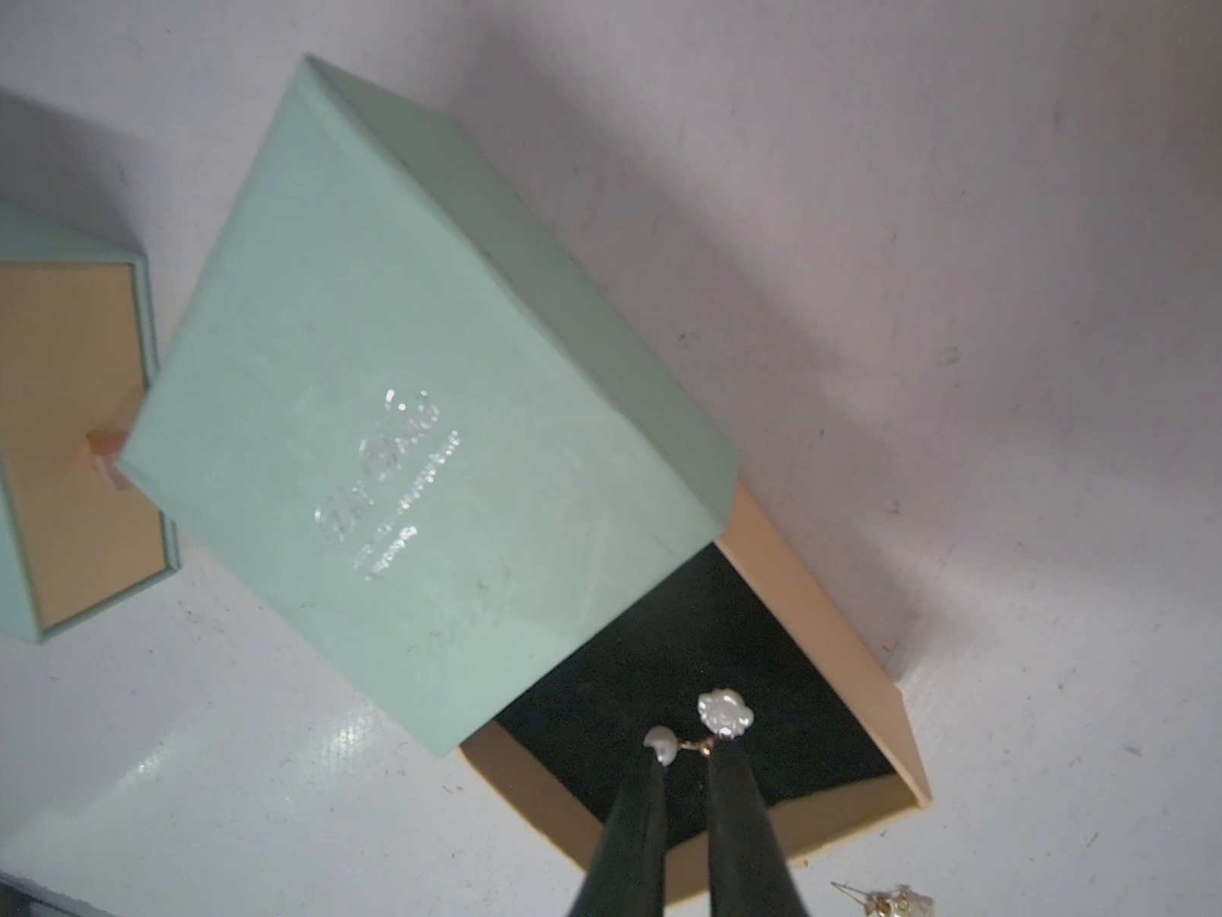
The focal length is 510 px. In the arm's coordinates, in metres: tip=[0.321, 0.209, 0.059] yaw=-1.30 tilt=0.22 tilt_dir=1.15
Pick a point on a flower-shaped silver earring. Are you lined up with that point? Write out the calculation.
Flower-shaped silver earring: at (724, 711)
Spot straight below the gripper: (677, 639)
Error right in the picture: about 0.012 m
Error up in the picture: about -0.017 m
Picture right, in the arm's axes = (cos(yaw), sin(yaw)) = (cos(-1.30), sin(-1.30)) = (0.267, -0.964)
Picture up, in the arm's axes = (-sin(yaw), cos(yaw)) = (0.964, 0.267)
Move = error right * picture right + error up * picture up = 0.012 * (0.267, -0.964) + (-0.017) * (0.964, 0.267) = (-0.013, -0.016) m
Goal = tip + move = (0.321, 0.209) + (-0.013, -0.016) = (0.308, 0.193) m
Distance to move = sqrt((-0.013)^2 + (-0.016)^2) = 0.021 m
Lined up (within 0.02 m)? 0.021 >= 0.02, so no
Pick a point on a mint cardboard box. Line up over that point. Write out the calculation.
Mint cardboard box: at (399, 397)
Spot straight below the gripper: (677, 639)
Error right in the picture: about -0.048 m
Error up in the picture: about 0.061 m
Picture right, in the arm's axes = (cos(yaw), sin(yaw)) = (cos(-1.30), sin(-1.30)) = (0.267, -0.964)
Picture up, in the arm's axes = (-sin(yaw), cos(yaw)) = (0.964, 0.267)
Move = error right * picture right + error up * picture up = -0.048 * (0.267, -0.964) + 0.061 * (0.964, 0.267) = (0.046, 0.063) m
Goal = tip + move = (0.321, 0.209) + (0.046, 0.063) = (0.367, 0.272) m
Distance to move = sqrt(0.046^2 + 0.063^2) = 0.078 m
Already lined up (within 0.02 m)? 0.078 >= 0.02, so no
